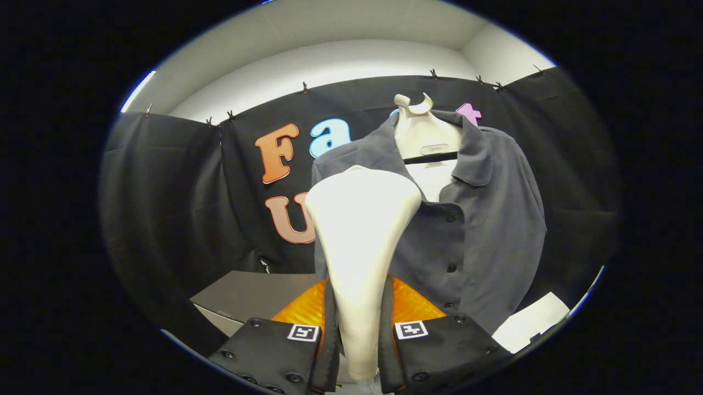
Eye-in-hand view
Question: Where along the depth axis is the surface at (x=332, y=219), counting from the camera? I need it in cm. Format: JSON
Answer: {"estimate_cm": 13.5}

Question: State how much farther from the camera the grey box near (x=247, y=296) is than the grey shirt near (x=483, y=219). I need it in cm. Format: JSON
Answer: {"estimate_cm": 21.5}

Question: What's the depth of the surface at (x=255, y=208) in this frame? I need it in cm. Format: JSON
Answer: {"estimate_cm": 109.2}

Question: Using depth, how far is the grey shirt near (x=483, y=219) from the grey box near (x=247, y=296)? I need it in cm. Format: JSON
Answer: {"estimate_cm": 72.0}

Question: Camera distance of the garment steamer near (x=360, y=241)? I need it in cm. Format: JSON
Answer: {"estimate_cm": 12.3}

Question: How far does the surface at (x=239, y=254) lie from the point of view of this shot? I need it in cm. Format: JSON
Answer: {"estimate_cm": 101.3}

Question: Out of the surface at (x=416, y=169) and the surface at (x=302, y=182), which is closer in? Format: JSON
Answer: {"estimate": "surface at (x=416, y=169)"}

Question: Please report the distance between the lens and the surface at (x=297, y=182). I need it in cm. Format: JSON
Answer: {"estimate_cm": 101.4}

